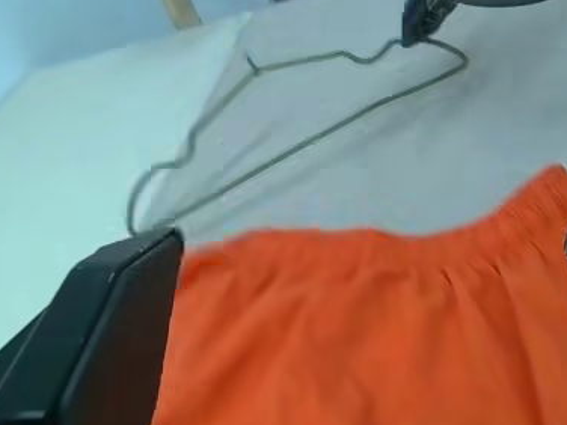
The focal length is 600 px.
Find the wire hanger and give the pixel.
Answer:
[291,127]

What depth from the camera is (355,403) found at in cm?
27.8

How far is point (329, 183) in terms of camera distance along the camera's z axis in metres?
0.438

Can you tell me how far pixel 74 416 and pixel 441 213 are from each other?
33.0 cm

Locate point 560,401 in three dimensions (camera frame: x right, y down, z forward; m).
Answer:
(0.112, 0.077, 0.233)

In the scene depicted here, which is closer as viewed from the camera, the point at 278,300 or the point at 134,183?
the point at 278,300

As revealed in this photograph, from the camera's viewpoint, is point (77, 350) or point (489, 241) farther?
point (489, 241)

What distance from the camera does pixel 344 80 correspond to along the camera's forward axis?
540mm

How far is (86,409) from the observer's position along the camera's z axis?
6.6cm

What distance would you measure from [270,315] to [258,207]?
0.130m

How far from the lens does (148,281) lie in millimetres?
88

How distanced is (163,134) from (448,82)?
11.14 inches

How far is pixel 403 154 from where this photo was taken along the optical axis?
1.398 ft

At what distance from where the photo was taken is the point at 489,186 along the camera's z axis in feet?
1.212

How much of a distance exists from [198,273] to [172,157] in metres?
0.204

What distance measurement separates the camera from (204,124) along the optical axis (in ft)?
1.917

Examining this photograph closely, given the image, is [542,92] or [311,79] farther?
[311,79]

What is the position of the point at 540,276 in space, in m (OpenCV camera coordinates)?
(0.125, 0.031, 0.283)
